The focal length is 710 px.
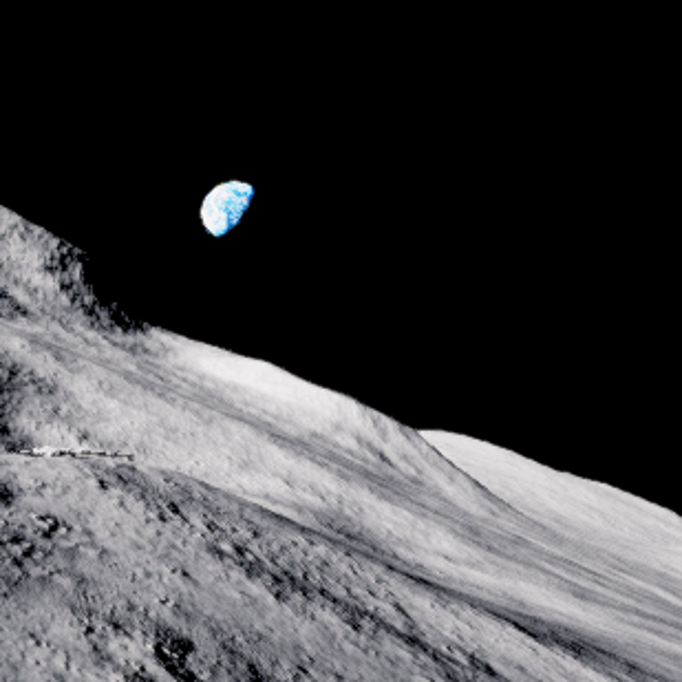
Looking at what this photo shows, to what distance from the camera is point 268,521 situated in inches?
1919

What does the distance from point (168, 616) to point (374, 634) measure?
11292mm

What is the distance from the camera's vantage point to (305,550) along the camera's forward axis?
43496mm

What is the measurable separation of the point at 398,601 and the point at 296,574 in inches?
275

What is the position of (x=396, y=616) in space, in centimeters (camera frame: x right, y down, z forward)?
(288, 1470, 3531)

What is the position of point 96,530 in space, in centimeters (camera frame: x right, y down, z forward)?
(-1063, 853, 2987)

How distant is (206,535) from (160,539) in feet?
16.2

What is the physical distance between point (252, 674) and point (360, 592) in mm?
18261

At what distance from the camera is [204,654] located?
20.6m

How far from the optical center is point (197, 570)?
2980 cm

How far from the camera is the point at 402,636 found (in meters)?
31.9

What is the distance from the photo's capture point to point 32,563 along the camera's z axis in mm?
23002

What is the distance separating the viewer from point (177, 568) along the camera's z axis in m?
29.0

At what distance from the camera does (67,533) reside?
28.0 metres

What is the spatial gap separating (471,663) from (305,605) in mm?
8461

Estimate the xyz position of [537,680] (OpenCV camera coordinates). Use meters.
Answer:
(9.77, 17.17, 33.27)

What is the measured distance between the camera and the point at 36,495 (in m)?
31.9

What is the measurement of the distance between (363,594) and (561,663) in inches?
514
